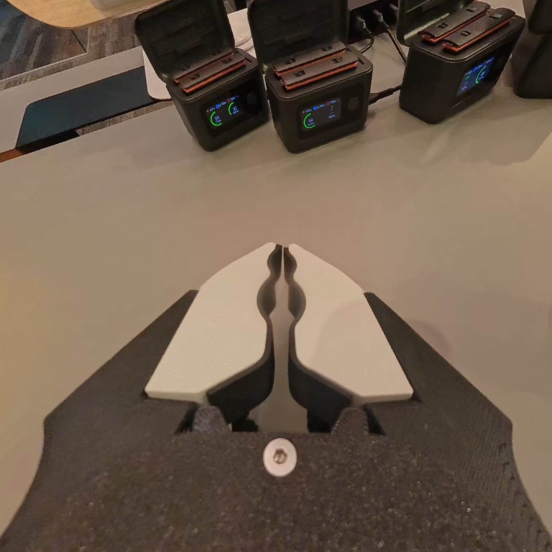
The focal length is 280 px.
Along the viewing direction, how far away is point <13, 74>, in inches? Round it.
84 inches
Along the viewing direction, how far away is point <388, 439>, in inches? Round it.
2 inches
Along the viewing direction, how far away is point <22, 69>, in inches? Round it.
85 inches
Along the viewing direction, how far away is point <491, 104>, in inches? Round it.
9 inches
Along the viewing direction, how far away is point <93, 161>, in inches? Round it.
11 inches
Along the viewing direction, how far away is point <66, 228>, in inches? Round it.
10 inches
